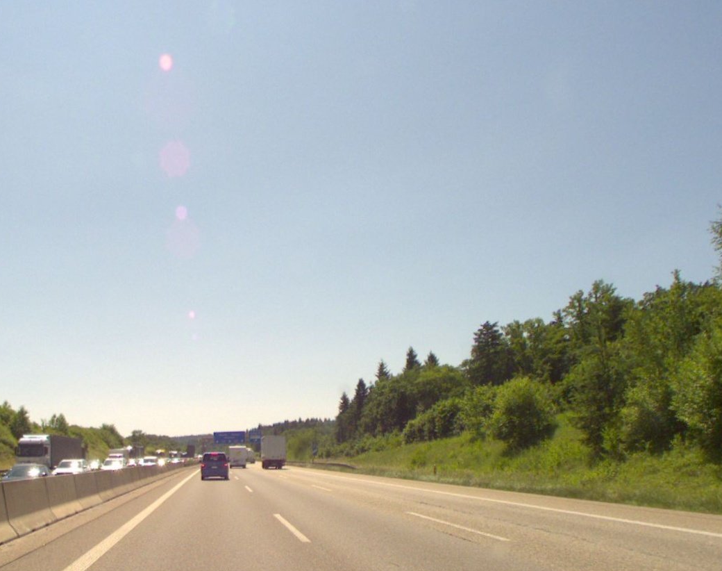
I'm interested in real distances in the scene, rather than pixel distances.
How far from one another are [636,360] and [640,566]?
27080 mm

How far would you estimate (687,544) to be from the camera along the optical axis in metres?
11.5

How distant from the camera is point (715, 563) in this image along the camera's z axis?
380 inches

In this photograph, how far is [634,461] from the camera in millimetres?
28737

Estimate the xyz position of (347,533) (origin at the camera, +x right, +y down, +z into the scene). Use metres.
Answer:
(-0.25, 4.63, 12.54)

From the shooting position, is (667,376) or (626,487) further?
(667,376)

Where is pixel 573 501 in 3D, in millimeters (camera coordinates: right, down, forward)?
(6158, 6467, 21315)

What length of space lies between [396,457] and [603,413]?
108ft

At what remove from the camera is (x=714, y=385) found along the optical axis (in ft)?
84.6

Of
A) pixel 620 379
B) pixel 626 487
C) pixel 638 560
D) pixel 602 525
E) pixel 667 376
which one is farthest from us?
pixel 620 379

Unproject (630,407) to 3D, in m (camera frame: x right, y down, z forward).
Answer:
(10.61, 5.17, 30.53)

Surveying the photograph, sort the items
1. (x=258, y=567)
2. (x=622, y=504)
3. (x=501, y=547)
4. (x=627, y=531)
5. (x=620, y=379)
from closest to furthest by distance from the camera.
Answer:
1. (x=258, y=567)
2. (x=501, y=547)
3. (x=627, y=531)
4. (x=622, y=504)
5. (x=620, y=379)

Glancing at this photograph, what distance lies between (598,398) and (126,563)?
28270 mm

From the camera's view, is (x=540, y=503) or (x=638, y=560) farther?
(x=540, y=503)

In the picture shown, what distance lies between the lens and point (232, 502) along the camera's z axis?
69.7ft

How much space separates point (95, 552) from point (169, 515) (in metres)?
7.29

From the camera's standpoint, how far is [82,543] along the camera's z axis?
34.9ft

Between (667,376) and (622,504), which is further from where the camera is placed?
(667,376)

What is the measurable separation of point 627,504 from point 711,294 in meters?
9.94

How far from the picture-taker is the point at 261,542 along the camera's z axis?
11.1 m

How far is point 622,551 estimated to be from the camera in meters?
10.8

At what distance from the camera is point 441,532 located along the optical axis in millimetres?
13107

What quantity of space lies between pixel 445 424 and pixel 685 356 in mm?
43726
